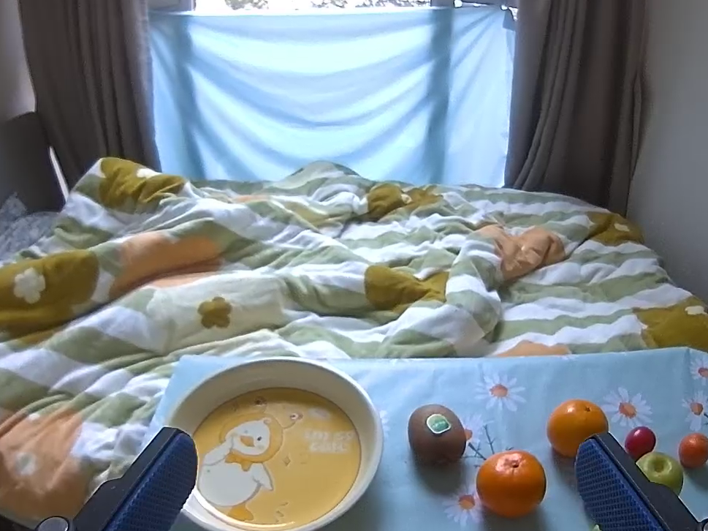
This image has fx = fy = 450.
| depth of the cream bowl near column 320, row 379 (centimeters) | 43.4 |
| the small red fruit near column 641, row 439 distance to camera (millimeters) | 369 |
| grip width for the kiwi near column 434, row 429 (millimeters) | 49 |
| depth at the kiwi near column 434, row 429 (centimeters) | 37.3 |
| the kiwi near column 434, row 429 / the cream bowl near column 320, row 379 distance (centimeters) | 12.6 |
